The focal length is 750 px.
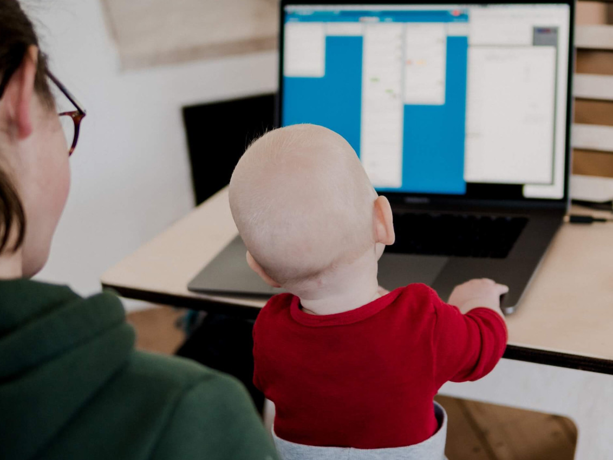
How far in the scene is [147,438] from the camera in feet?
1.50

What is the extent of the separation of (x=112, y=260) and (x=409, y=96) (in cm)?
112

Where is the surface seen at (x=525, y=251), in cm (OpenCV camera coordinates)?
(30, 3, 102)

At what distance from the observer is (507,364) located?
4.02ft

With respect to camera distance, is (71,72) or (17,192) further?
(71,72)

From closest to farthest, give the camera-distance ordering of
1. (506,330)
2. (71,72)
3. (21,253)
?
(21,253) → (506,330) → (71,72)

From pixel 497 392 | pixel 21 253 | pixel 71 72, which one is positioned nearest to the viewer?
pixel 21 253

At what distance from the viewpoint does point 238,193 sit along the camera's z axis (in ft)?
2.42

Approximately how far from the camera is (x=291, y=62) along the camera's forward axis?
1219mm

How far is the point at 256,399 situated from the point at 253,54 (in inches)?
35.5

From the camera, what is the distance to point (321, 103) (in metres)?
1.21

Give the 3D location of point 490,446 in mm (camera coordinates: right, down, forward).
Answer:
(400, 471, 1600)

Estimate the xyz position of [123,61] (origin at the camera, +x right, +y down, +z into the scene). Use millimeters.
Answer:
(-433, -401, 1831)

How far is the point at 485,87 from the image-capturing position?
1.10 metres

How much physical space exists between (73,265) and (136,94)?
1.50 feet

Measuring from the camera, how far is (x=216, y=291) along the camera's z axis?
1.02 m

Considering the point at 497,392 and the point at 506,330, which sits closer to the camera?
the point at 506,330

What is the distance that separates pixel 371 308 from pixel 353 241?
2.9 inches

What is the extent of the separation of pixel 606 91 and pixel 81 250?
1.34 meters

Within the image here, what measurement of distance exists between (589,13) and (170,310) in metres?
1.47

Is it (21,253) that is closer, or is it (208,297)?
(21,253)

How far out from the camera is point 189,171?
205 cm

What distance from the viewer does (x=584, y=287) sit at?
94cm
